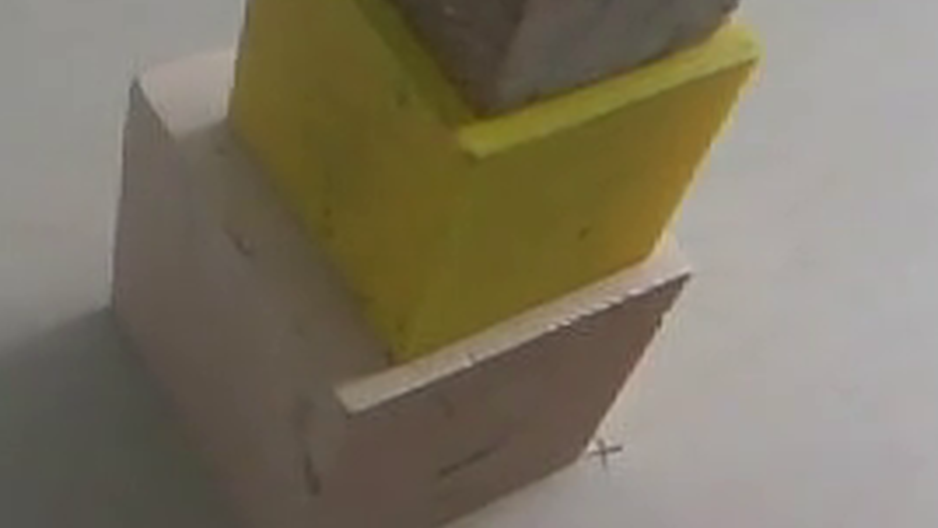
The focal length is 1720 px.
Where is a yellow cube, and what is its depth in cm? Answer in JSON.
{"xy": [456, 218], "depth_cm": 26.8}
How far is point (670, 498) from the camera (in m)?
0.404
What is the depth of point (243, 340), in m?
0.321
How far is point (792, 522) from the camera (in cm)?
41.1
